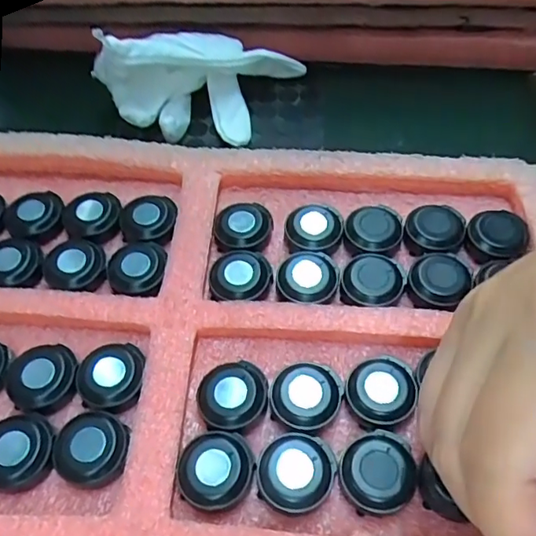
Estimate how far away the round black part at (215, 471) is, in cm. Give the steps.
Edge pixels: (214, 431), (214, 512)
Actual size: about 3.2 cm
Apparent size = 512 - 431 = 81 px
Focal length: about 550 px
Distance from the camera = focal length * actual size / apparent size = 550 * 3.2 / 81 = 21.7 cm
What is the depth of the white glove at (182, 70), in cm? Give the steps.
Edge pixels: (95, 59), (306, 72)
Actual size: about 13.2 cm
Apparent size = sqrt((306 - 95)^2 + (72 - 59)^2) = 211 px
Distance from the camera = focal length * actual size / apparent size = 550 * 13.2 / 211 = 34.4 cm
